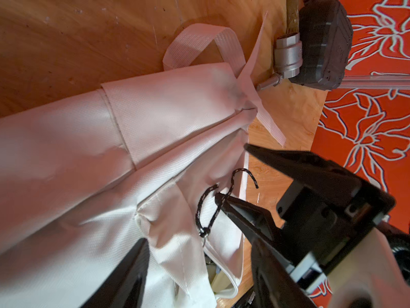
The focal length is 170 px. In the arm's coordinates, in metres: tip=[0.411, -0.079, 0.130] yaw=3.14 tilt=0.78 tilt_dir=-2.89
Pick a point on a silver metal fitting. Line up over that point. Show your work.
Silver metal fitting: pixel (287, 58)
Going straight down, the gripper lands at: (148, 205)
Offset right in the image ≈ 0.288 m
Offset up in the image ≈ 0.129 m
Image right, in the arm's axes = (cos(yaw), sin(yaw)) = (cos(3.14), sin(3.14)) = (-1.000, 0.002)
Image up, in the arm's axes = (-sin(yaw), cos(yaw)) = (-0.002, -1.000)
Move = offset right × image right + offset up × image up = 0.288 × (-1.000, 0.002) + 0.129 × (-0.002, -1.000) = (-0.288, -0.128) m
Target = tip + move = (0.411, -0.079) + (-0.288, -0.128) = (0.123, -0.207) m
Distance to move = √((-0.288)² + (-0.128)²) = 0.315 m
Already lined up (within 0.02 m)? 0.315 ≥ 0.02, so no
